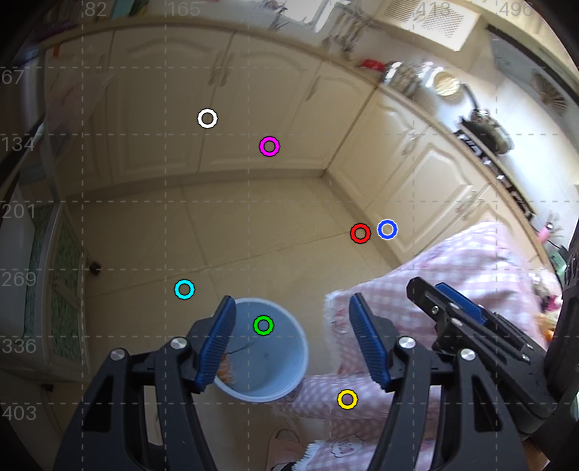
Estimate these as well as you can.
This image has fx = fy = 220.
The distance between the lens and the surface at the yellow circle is 29.5 centimetres.
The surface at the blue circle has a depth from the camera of 120.9 centimetres.
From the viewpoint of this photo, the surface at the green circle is 59.3 centimetres away.
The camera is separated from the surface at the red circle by 132.4 centimetres.
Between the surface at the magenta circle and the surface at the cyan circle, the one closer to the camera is the surface at the cyan circle.
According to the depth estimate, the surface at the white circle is 77.3 centimetres from the camera.
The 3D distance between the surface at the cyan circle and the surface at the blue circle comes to 108.4 centimetres.
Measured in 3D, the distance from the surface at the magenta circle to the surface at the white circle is 38.7 centimetres.
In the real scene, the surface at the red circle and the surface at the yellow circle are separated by 112.7 centimetres, point to point.
